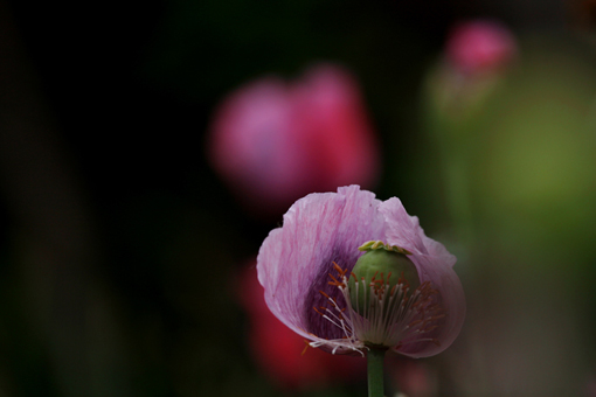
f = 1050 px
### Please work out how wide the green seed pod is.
Approx. 2.1 cm.

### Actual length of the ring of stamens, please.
Approx. 4.2 cm.

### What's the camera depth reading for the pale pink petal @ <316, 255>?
Approx. 34.3 cm.

